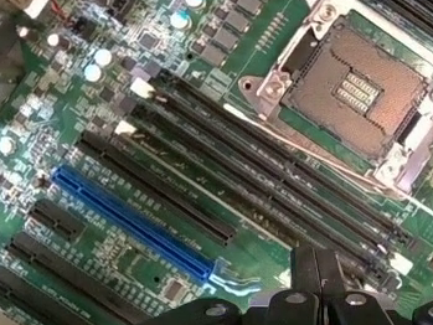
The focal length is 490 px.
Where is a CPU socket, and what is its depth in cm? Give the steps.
Position in the image: (353, 89)
Edges: (285, 46), (430, 143)
Size in the image = √((430 − 285)² + (143 − 46)²) = 174 px
Real size ≈ 8.7 cm
Depth = focal length × real size ÷ size in the image = 490 × 8.7 ÷ 174 = 24.5 cm
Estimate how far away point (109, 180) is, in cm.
24.5
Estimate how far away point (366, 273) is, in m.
0.241
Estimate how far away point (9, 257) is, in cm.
24.5
